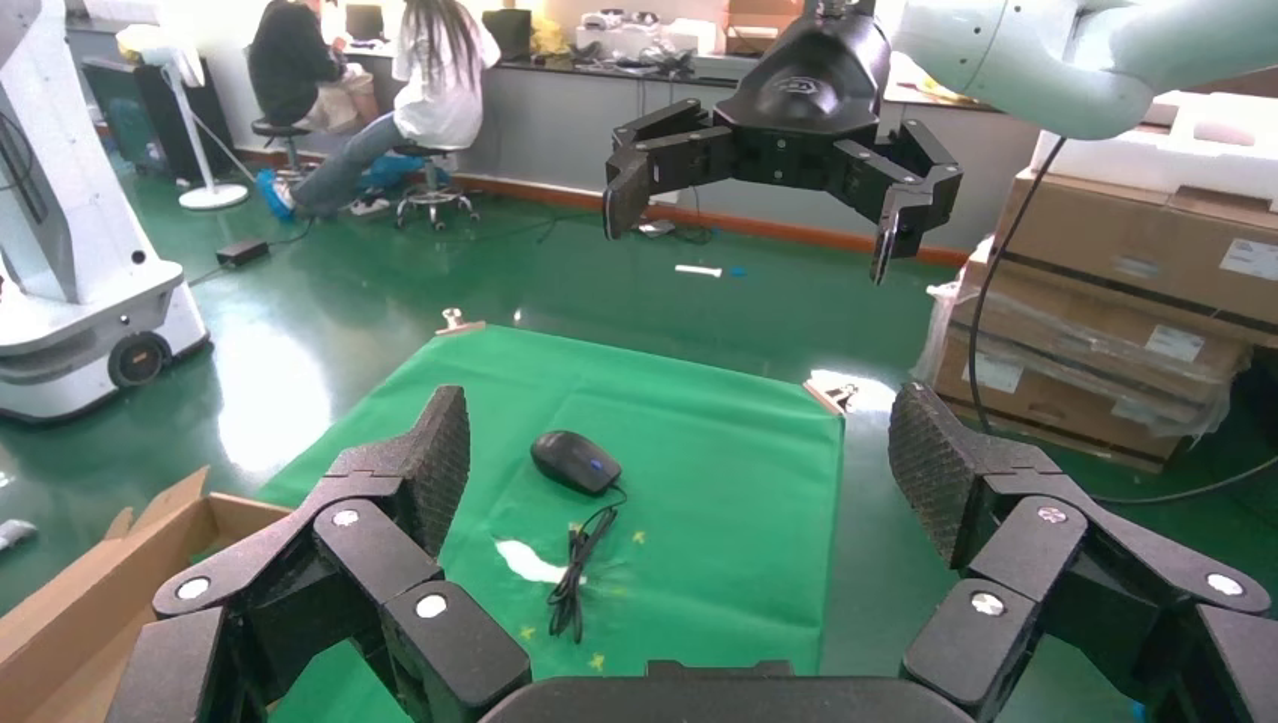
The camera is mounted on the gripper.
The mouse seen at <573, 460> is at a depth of 70.3 cm.
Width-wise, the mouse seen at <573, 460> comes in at 5.8 cm.
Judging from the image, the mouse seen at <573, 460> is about 9.8 cm long.
